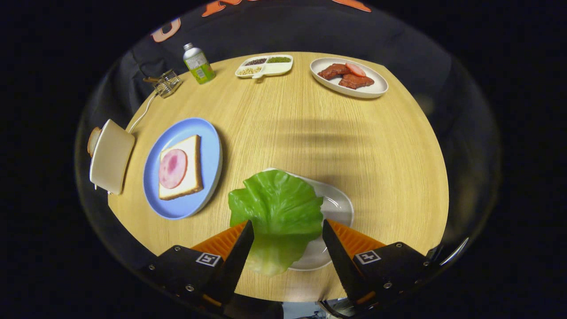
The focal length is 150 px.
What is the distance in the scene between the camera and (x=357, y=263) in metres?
0.060

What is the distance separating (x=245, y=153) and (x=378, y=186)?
0.223m

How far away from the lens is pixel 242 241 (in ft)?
0.333

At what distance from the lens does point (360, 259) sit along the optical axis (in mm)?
61

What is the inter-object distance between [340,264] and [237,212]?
12.6cm

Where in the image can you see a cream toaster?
[110,155]

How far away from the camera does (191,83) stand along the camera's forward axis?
362 millimetres

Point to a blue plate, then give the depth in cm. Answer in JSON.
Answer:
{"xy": [210, 155], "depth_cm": 21.8}

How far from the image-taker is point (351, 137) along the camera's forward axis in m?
0.225

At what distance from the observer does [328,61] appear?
0.302m

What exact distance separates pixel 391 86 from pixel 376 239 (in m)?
0.430

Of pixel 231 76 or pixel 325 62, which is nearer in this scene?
pixel 325 62

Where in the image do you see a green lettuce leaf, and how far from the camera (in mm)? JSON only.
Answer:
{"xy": [277, 208], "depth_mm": 149}

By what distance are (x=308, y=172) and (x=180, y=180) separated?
0.690 feet

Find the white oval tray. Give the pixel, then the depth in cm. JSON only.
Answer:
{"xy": [338, 208], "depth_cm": 18.3}

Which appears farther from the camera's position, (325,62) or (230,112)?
(325,62)

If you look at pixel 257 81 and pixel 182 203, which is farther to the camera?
pixel 257 81

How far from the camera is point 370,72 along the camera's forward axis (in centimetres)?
27.0

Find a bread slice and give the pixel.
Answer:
(93,141)

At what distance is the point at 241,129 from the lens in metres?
0.251

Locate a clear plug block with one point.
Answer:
[167, 83]

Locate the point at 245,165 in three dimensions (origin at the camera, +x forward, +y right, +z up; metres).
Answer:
(0.224, -0.067, 0.001)

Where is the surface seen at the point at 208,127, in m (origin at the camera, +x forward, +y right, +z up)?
(0.223, -0.139, 0.076)
